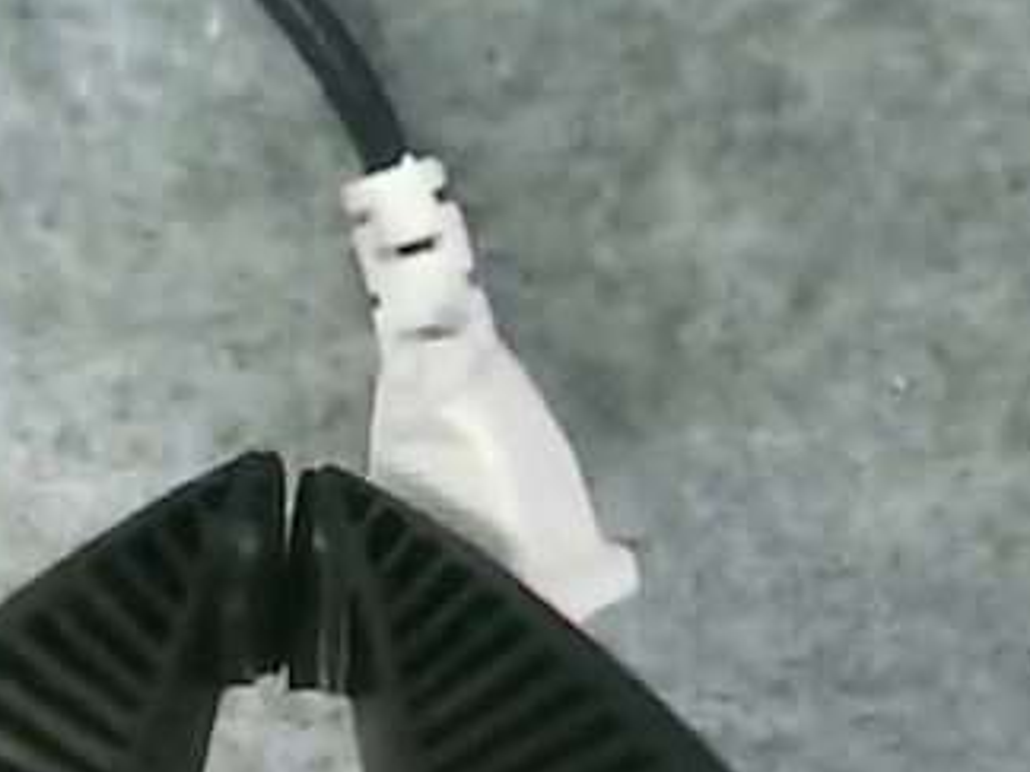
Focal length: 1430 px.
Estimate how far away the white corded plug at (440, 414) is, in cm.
12.3
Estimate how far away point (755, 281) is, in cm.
12.5
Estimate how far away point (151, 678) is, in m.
0.100
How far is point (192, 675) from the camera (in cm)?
10.5
